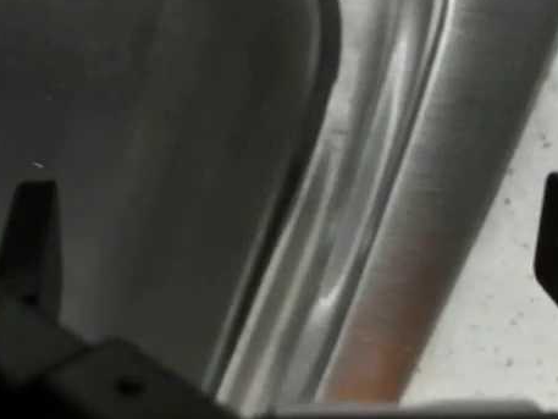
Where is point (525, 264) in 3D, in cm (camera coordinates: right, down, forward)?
(6.5, 1.4, 25.8)

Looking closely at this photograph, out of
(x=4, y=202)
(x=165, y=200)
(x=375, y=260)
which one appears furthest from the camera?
(x=4, y=202)

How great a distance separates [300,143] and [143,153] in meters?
0.124

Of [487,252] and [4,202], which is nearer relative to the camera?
[487,252]

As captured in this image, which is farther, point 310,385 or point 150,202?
point 150,202

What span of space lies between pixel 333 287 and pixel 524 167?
5.8cm

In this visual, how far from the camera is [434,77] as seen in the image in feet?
0.728

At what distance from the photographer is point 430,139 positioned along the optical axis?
23.0 cm

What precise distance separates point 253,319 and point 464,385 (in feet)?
0.217

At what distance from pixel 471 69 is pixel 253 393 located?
0.353 feet

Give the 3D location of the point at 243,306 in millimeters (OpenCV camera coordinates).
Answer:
(-10, 26, 251)

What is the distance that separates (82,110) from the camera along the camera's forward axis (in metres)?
0.338

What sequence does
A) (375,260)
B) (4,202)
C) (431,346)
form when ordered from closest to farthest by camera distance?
(375,260) < (431,346) < (4,202)

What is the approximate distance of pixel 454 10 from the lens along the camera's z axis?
0.215 meters

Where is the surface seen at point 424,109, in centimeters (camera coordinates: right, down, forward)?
(3.5, -2.5, 22.5)

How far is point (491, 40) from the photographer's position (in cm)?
22.1

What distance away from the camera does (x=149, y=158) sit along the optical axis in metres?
0.340

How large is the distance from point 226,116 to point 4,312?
17.3 cm

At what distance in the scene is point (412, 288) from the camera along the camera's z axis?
0.251 metres

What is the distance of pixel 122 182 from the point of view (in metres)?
0.350

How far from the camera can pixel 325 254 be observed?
0.794 ft

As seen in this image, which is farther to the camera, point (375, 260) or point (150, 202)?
point (150, 202)
